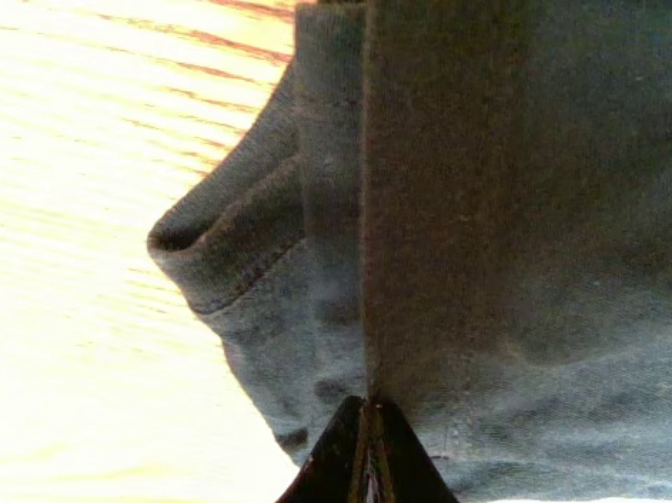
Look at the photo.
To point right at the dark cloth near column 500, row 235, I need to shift 3 cm right and 3 cm up.
